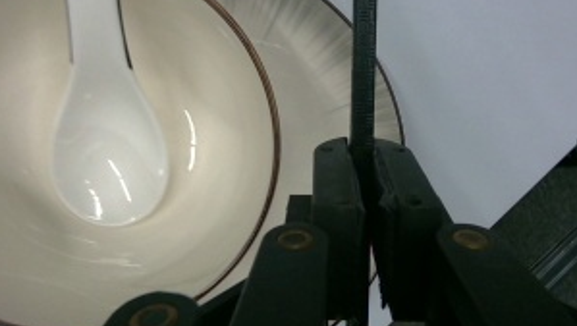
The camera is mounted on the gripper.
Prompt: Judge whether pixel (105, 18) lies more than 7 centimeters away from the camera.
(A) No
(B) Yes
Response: B

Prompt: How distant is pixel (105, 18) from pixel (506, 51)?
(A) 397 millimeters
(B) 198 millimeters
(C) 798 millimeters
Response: B

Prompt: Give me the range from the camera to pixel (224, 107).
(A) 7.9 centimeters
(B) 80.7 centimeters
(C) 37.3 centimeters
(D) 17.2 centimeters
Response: D

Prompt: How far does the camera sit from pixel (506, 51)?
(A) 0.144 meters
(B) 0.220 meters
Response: B

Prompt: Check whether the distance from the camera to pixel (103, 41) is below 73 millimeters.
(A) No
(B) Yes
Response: A

